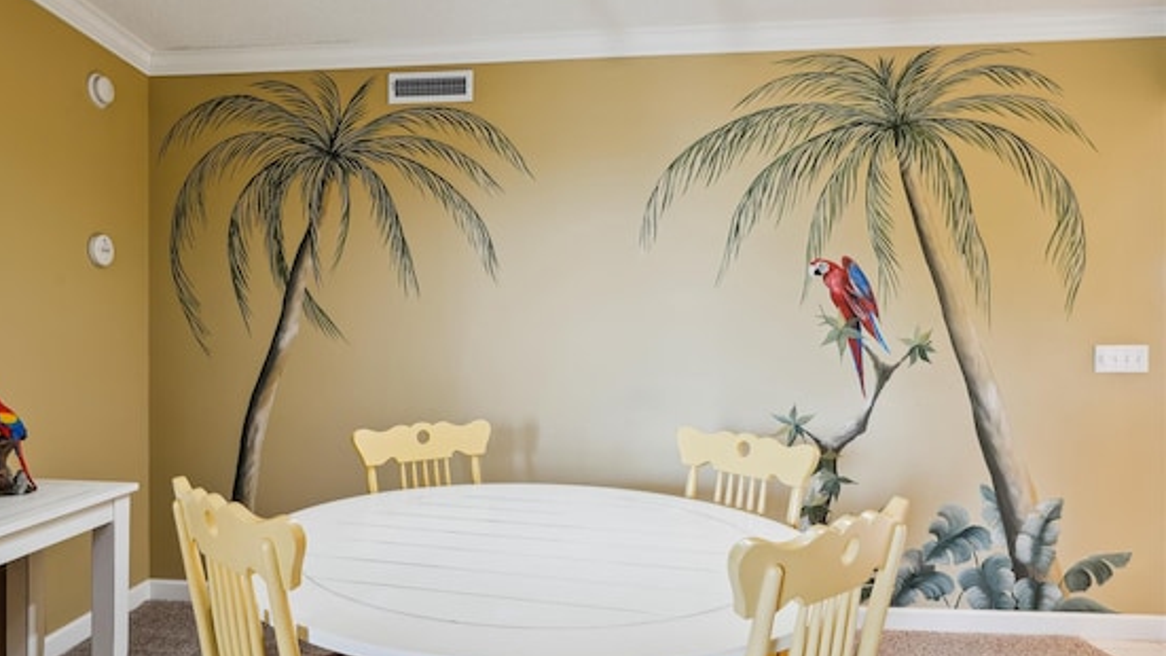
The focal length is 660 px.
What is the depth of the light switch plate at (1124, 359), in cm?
274.4
